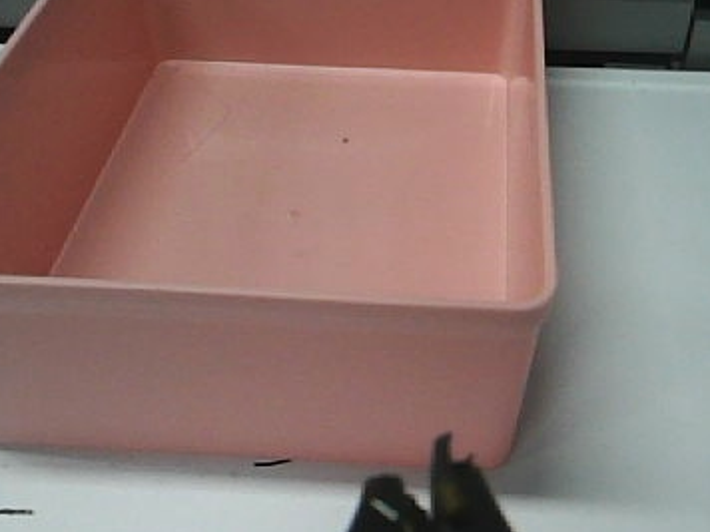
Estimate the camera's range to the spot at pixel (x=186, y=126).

roughly 57.3 centimetres

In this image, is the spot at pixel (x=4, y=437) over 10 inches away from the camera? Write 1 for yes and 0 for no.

1

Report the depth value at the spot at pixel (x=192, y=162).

roughly 54.7 centimetres

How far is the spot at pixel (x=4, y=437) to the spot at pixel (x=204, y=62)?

roughly 29.9 centimetres

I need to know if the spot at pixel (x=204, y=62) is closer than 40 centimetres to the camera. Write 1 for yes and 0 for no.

0

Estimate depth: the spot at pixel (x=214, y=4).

roughly 59.8 centimetres

